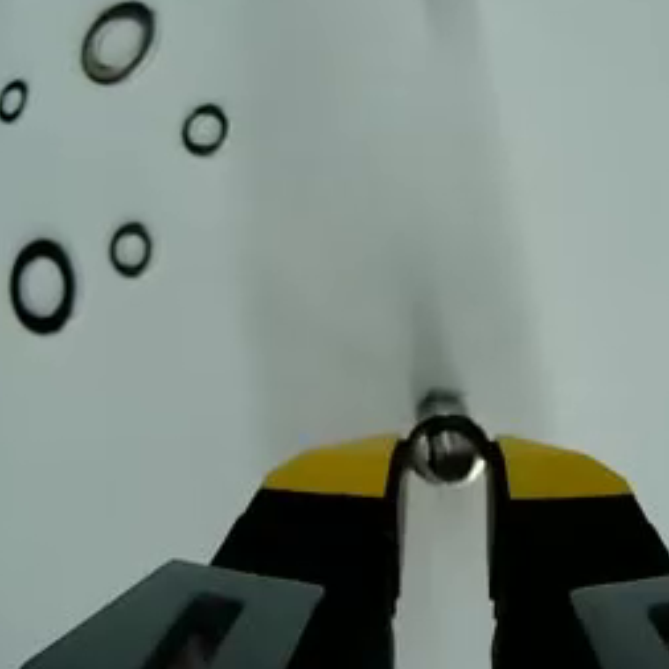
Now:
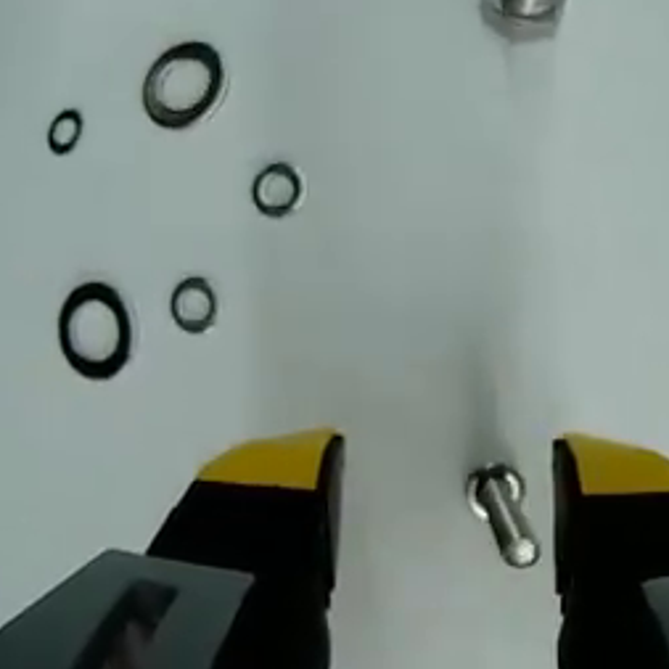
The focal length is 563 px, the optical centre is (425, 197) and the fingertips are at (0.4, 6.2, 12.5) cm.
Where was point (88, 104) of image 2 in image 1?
[32, 72]
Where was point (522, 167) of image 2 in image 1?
[447, 91]
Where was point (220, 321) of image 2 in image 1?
[157, 262]
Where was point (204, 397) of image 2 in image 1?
[148, 343]
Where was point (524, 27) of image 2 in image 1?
out of view
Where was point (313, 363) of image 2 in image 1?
[249, 299]
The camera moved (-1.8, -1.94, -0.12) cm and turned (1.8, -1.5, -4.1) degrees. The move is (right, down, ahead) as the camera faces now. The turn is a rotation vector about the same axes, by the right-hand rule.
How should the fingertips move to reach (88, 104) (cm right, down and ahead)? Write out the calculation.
Match in image 1: (32, 72)
Lens distortion: too large to triangulate
Estimated depth ≈ 19.3 cm
Right of the camera ≈ -13.4 cm
Down from the camera ≈ -3.7 cm
Offset = (right, down, depth) - fingertips = (-13.4, -3.7, 19.3) - (0.4, 6.2, 12.5) = (-13.8, -9.9, 6.8) cm
Would the fingertips close on that exact spot? no
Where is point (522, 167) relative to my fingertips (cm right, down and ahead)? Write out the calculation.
Match in image 1: (447, 91)
Lens distortion: small
Without the rotation = (447, 91) rotated by (-1.8, 1.5, 4.1) degrees = (468, 111)
Parallax in y = 111 - 167 = -56 px
Pixels from centre = 111 - 197 = -86 px
Depth = (focal length * move down - pixels from centre * move ahead) / parallax = (563 * (-1.94) - (-86) * (-0.12)) / (-56) = (-1092.22 - 10.32) / (-56) = -1102.54 / (-56) = 19.7 cm
Right of the camera = (x - centre x) * depth / focal length = (522 - 425) * 19.7 / 563 = 3.4 cm
Down from the camera = (y - centre y) * depth / focal length = (167 - 197) * 19.7 / 563 = -1.0 cm
Offset = (right, down, depth) - fingertips = (3.4, -1.0, 19.7) - (0.4, 6.2, 12.5) = (3.0, -7.2, 7.2) cm
Would the fingertips close on that exact spot? no
